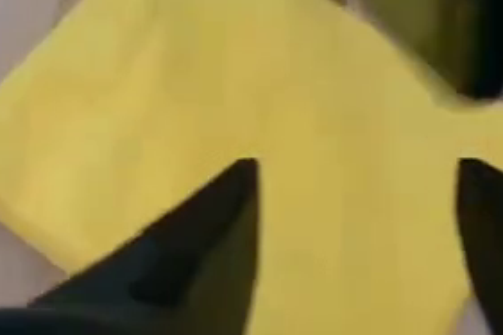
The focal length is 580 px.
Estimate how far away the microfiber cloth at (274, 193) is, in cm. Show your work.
Physical span ~ 19.9 cm
Endpoints: (34, 52), (461, 304)
Span in the image = sqrt((461 - 34)**2 + (304 - 52)**2) = 496 px
Depth = focal length * physical span / span in the image = 580 * 19.9 / 496 = 23.3 cm
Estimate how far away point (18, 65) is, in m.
0.258
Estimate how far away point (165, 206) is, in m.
0.223
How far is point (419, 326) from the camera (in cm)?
20.9
